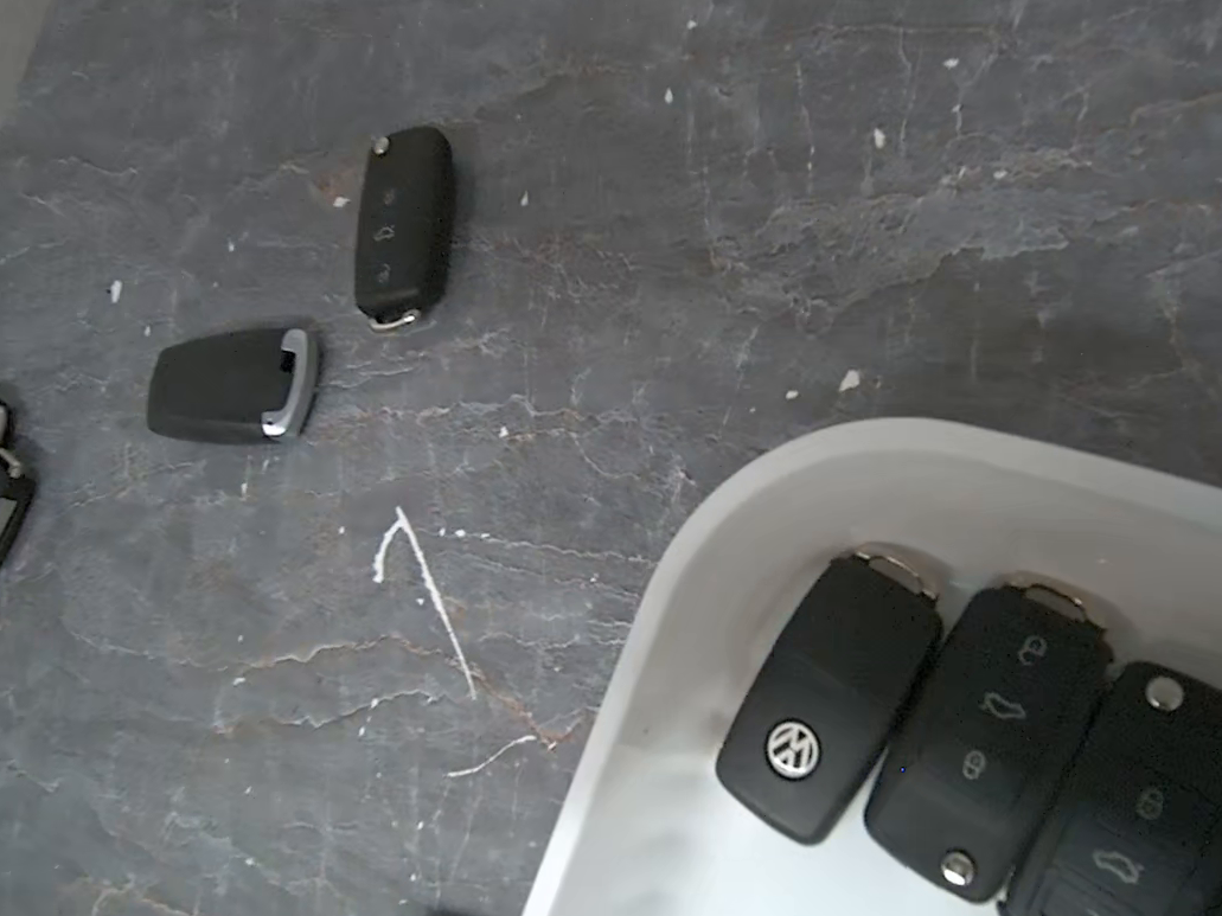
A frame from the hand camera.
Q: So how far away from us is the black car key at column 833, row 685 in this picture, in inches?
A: Approximately 7.5in.
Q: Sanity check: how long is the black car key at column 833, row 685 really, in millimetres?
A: Approximately 67mm.
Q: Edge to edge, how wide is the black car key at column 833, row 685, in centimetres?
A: Approximately 3.2cm.
